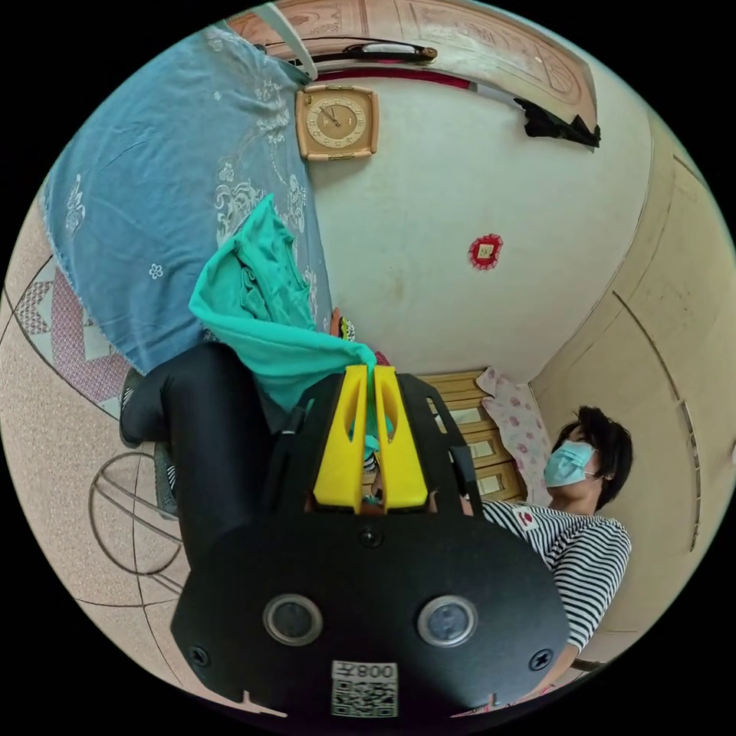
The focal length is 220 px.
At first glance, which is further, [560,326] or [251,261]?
[560,326]

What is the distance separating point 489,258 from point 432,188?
3.658 feet

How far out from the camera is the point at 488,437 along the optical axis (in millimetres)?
3411

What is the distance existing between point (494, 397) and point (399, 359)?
6.415 feet

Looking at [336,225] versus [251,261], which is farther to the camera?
[336,225]

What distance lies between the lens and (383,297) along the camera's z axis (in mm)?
2617

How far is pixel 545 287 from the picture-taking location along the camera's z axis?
7.992 feet

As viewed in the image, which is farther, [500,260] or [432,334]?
[432,334]

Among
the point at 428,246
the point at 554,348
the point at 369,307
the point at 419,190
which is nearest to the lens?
the point at 419,190

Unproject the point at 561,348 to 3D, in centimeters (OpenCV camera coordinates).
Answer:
(409.8, -58.4, 356.0)

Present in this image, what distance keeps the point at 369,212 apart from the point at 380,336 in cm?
177.3

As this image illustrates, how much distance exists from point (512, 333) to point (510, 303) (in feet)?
2.409

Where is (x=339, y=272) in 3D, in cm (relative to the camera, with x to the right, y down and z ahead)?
(-36.8, -116.3, 226.6)

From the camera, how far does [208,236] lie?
1.264 ft

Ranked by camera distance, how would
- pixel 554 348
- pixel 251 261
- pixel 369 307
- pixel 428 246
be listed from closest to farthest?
pixel 251 261, pixel 428 246, pixel 369 307, pixel 554 348

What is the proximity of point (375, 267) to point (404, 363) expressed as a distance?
1.969 m

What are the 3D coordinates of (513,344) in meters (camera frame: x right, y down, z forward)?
(2.639, -0.576, 3.499)

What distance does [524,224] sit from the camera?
5.632 ft

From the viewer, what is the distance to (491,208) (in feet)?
5.339

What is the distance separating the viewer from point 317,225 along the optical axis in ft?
5.531

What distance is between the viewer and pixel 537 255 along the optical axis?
2.033 meters

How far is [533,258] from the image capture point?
2078 millimetres

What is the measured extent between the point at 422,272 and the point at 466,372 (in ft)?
8.175
